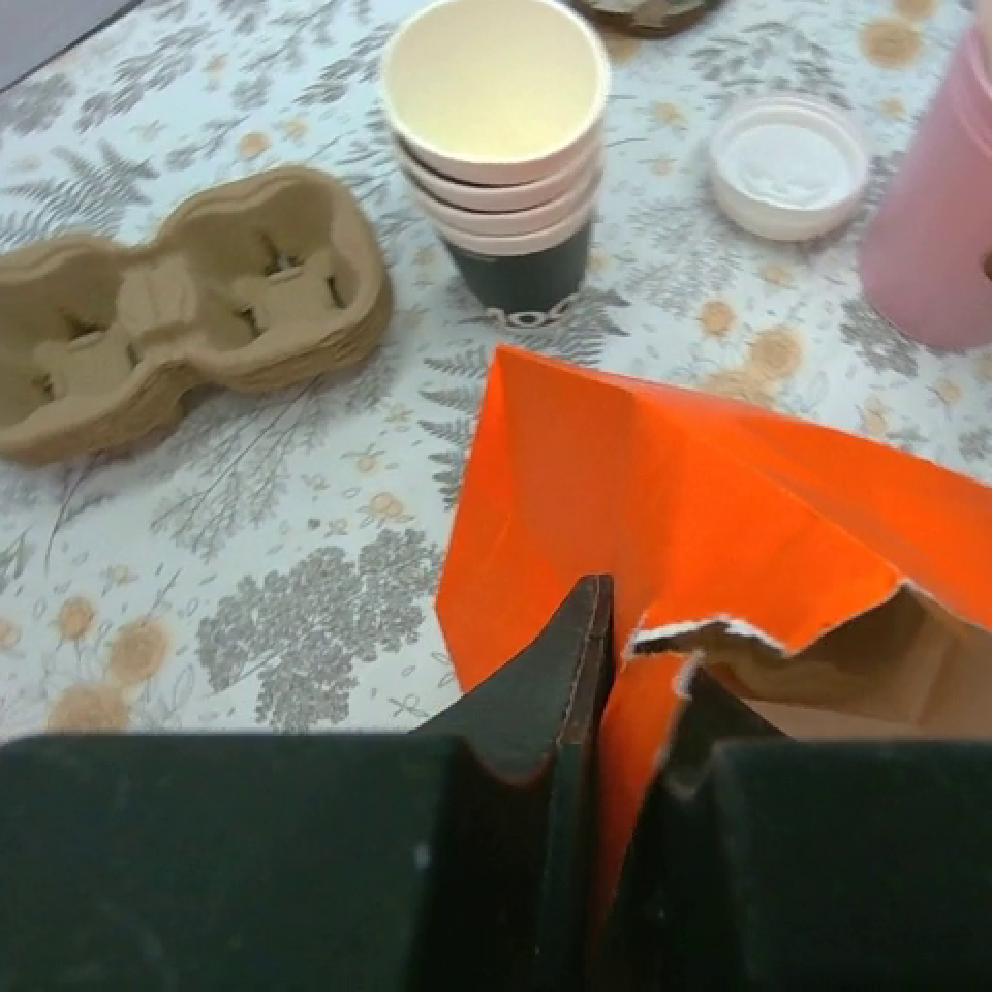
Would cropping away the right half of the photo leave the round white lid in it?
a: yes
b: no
b: no
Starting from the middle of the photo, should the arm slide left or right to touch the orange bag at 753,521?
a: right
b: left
a: right
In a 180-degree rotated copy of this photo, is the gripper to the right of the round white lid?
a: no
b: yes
b: yes
